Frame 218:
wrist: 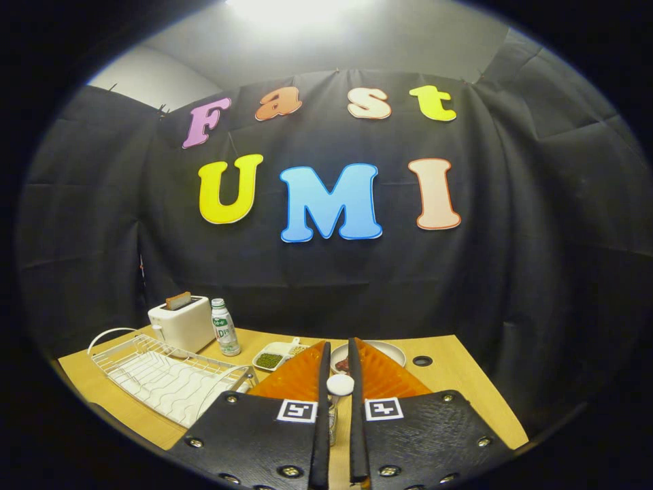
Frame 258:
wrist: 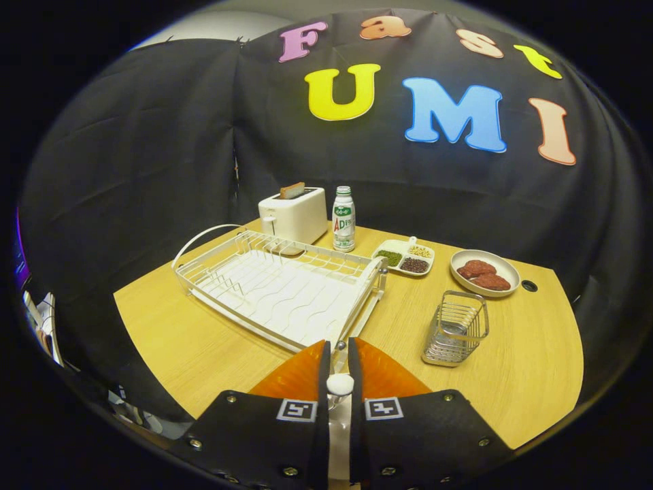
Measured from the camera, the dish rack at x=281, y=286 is forty-six centimetres away.
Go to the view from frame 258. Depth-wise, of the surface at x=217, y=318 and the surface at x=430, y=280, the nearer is the surface at x=217, y=318.
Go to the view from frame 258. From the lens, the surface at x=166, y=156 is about sixty-eight centimetres away.
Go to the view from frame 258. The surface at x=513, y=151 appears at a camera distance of forty-six centimetres.
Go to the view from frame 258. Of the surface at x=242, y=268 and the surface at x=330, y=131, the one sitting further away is the surface at x=330, y=131.
